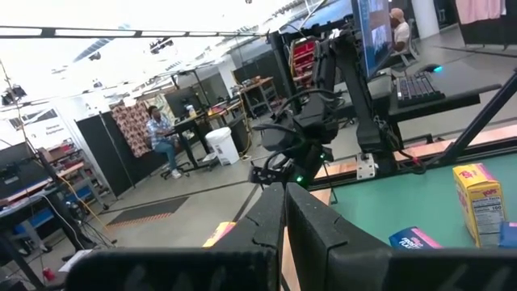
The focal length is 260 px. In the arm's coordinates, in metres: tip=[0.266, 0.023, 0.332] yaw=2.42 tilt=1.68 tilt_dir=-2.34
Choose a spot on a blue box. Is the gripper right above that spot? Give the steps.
Blue box: pixel (409, 238)
Where the gripper would land: below the picture
Offset right in the picture ≈ 0.122 m
Offset up in the picture ≈ 0.205 m
Picture right, in the arm's axes = (cos(yaw), sin(yaw)) = (cos(2.42), sin(2.42)) = (-0.751, 0.661)
Picture up, in the arm's axes = (-sin(yaw), cos(yaw)) = (-0.661, -0.751)
Move = offset right × picture right + offset up × picture up = 0.122 × (-0.751, 0.661) + 0.205 × (-0.661, -0.751) = (-0.227, -0.073) m
Target = tip + move = (0.266, 0.023) + (-0.227, -0.073) = (0.039, -0.050) m
Distance to move = √((-0.227)² + (-0.073)²) = 0.238 m
Lined up (within 0.02 m)? 0.238 ≥ 0.02, so no
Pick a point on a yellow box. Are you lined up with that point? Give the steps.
Yellow box: pixel (480, 191)
Where the gripper would land: below the picture
Offset right in the picture ≈ 0.263 m
Offset up in the picture ≈ 0.263 m
Picture right, in the arm's axes = (cos(yaw), sin(yaw)) = (cos(2.42), sin(2.42)) = (-0.751, 0.661)
Picture up, in the arm's axes = (-sin(yaw), cos(yaw)) = (-0.661, -0.751)
Move = offset right × picture right + offset up × picture up = 0.263 × (-0.751, 0.661) + 0.263 × (-0.661, -0.751) = (-0.371, -0.024) m
Target = tip + move = (0.266, 0.023) + (-0.371, -0.024) = (-0.105, -0.001) m
Distance to move = √((-0.371)² + (-0.024)²) = 0.372 m
Lined up (within 0.02 m)? 0.372 ≥ 0.02, so no
